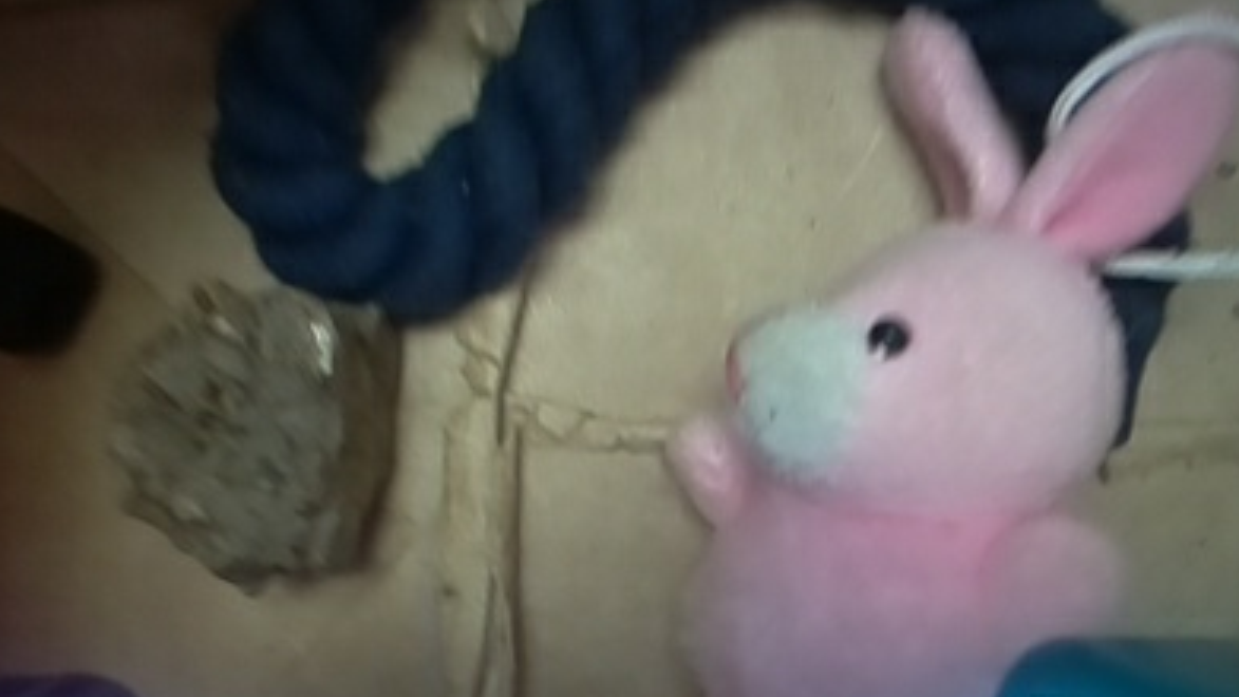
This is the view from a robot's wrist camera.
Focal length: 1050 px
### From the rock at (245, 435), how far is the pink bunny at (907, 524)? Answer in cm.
7.0

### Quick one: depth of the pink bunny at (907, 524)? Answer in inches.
4.0

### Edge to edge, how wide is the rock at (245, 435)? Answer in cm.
3.3

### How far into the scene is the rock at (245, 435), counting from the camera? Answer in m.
0.114

